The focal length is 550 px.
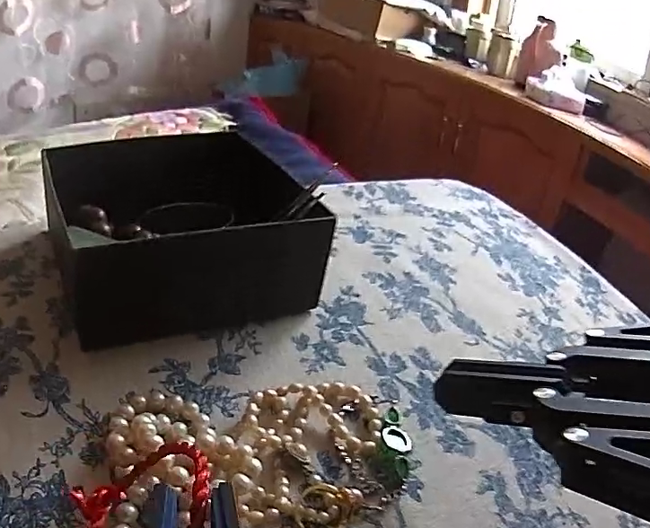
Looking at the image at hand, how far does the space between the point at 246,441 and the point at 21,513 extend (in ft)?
0.30

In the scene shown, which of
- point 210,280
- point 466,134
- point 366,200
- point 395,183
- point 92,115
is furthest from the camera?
point 92,115

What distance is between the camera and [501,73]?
1.70m

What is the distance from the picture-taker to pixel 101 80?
1.96 meters

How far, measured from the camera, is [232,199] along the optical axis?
35.6cm

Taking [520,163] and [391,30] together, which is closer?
[520,163]

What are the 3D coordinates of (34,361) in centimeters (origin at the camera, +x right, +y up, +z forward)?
(-13.2, -4.2, 22.5)

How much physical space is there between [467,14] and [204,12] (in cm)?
101.9

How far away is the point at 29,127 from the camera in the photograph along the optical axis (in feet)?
6.14

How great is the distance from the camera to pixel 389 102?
1747mm

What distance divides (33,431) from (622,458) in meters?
0.21

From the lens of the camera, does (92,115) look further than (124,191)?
Yes

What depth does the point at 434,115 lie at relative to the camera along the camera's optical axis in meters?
1.62

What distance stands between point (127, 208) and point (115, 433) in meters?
0.18

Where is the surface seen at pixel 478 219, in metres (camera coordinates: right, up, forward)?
(0.133, 0.041, 0.463)

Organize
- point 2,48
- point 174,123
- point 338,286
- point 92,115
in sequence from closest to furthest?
point 338,286 → point 174,123 → point 2,48 → point 92,115

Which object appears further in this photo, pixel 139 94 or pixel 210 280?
pixel 139 94

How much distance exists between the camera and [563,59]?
1546 mm

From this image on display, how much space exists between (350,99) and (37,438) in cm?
182.5

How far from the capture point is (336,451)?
22.0 centimetres

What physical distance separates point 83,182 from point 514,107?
4.332ft

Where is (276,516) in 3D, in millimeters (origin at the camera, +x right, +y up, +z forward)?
(-15, -90, 184)

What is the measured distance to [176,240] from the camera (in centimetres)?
22.9
